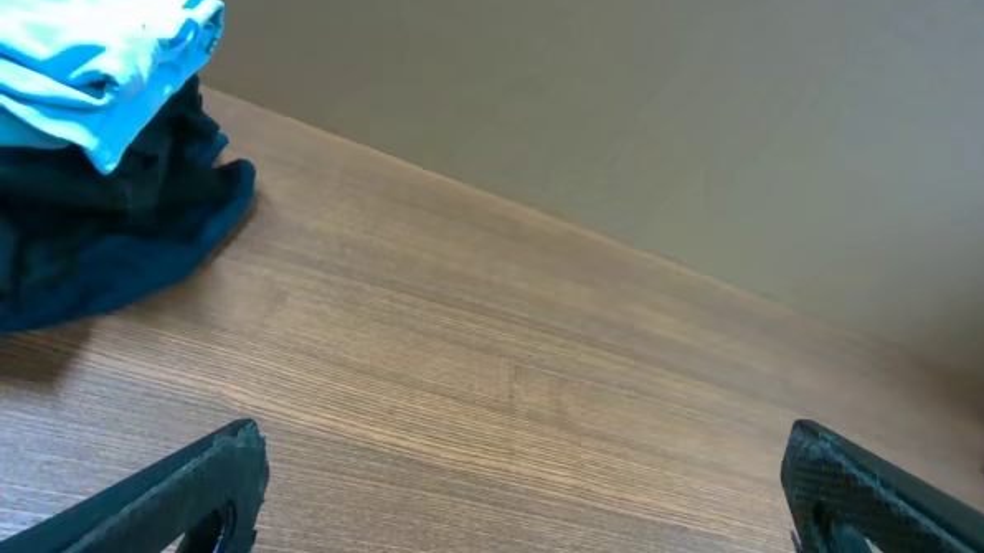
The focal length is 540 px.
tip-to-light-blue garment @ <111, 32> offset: 21 cm left / 6 cm up / 22 cm forward
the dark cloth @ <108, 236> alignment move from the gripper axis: 23 cm left / 5 cm down
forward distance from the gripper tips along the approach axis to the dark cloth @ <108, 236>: 20 cm
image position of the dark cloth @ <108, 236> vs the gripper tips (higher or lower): higher
